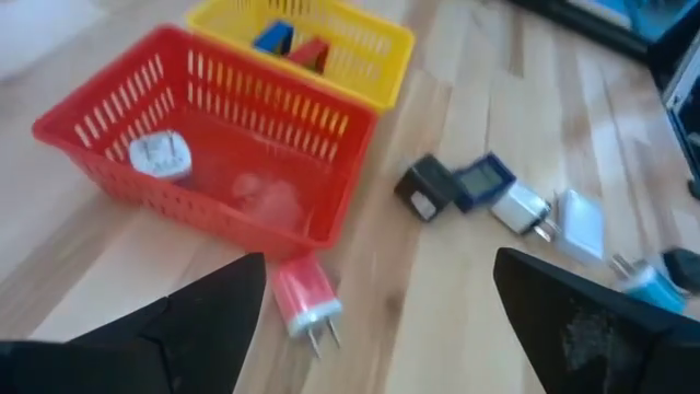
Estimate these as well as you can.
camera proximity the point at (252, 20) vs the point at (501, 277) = point at (501, 277)
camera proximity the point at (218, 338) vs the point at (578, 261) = point at (218, 338)
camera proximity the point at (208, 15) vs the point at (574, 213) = point at (208, 15)
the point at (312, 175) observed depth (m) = 0.27
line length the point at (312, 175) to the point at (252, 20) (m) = 0.16
